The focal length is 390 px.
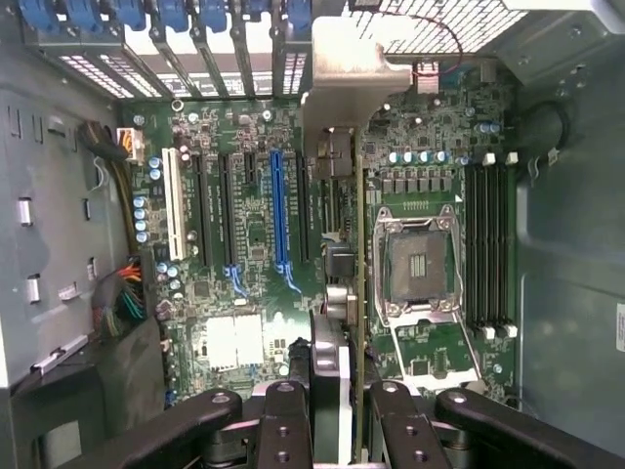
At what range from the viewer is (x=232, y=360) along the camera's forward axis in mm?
316

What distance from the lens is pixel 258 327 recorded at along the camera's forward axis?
1.037ft

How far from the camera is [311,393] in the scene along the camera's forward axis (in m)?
0.12

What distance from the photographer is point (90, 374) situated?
19.6 cm

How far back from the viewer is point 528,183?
0.32 m

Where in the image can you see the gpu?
[336, 321]

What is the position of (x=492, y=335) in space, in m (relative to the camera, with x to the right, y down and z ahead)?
(0.153, 0.082, 0.323)

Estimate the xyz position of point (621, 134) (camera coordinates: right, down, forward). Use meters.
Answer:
(0.184, -0.062, 0.226)

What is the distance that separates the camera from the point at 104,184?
0.26 m

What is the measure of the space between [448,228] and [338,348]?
23.2 centimetres

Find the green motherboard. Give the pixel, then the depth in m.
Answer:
(244,284), 0.316 m

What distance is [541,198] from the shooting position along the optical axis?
0.31 metres

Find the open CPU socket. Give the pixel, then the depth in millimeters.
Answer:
(420, 264), 329 millimeters

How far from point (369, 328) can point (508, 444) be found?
0.806 feet

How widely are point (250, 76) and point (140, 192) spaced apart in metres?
0.13

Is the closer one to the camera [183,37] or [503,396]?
[183,37]

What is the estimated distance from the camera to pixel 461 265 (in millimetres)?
334

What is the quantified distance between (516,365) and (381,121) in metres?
0.25

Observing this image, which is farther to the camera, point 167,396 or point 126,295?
point 167,396

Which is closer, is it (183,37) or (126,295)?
(183,37)
